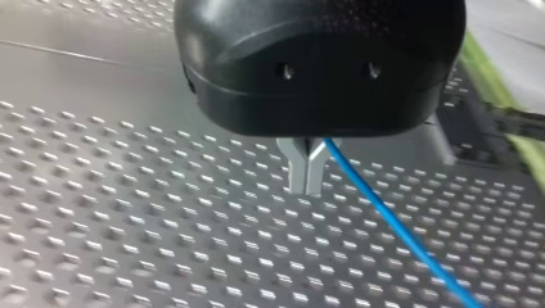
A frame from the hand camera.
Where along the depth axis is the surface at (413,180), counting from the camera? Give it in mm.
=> It's 329 millimeters away.
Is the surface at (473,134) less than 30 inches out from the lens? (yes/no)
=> Yes.
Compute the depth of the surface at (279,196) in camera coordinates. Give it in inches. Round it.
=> The depth is 11 inches.
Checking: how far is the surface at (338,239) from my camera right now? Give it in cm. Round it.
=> 27 centimeters or so.
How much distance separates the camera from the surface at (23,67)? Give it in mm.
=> Roughly 299 millimeters from the viewpoint.
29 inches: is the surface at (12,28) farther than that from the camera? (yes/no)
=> No.
